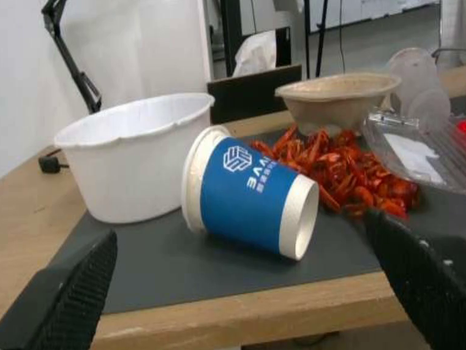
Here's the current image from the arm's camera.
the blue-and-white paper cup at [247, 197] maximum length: 131 millimeters
